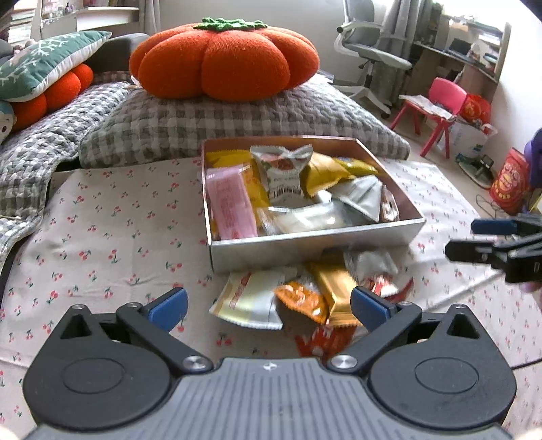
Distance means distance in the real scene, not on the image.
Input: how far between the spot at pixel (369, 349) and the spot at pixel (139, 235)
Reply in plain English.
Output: About 27.5 centimeters, straight-line.
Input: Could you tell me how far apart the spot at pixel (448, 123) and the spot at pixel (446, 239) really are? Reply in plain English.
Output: Around 135.9 centimeters.
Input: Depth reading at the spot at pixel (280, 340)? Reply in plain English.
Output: Roughly 20.7 centimeters from the viewpoint.
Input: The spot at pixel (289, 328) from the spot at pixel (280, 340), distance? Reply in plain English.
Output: About 1.5 centimeters apart.
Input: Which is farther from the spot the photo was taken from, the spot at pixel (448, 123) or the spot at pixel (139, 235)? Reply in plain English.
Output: The spot at pixel (448, 123) is the farther one.
